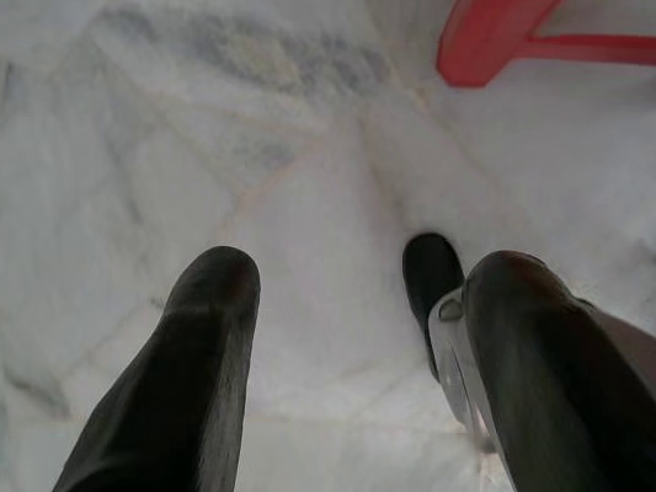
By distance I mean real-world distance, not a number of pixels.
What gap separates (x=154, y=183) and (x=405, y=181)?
1.129ft

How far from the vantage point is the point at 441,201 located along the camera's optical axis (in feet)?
2.116

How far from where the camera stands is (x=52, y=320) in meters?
0.734

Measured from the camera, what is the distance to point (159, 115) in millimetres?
687

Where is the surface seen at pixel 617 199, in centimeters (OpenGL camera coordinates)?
(35.6, 5.7, -61.6)

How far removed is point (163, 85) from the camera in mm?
683

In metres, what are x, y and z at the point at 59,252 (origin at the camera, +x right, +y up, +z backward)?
(-0.392, -0.010, -0.725)

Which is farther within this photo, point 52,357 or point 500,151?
point 52,357

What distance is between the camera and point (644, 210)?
613 mm

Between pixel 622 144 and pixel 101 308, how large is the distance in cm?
72.7

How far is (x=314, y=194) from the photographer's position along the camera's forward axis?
26.23 inches

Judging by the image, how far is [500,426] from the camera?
0.098 metres

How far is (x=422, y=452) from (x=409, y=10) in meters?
0.573

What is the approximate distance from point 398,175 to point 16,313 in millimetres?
598

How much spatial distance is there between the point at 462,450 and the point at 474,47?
0.498m

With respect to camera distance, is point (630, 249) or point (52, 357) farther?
point (52, 357)

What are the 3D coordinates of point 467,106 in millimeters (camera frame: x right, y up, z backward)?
(173, 175, -629)

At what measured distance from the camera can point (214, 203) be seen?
0.685 meters

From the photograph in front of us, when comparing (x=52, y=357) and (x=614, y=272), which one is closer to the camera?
(x=614, y=272)

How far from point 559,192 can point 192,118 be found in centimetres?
48.7

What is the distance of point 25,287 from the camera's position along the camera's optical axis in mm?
739
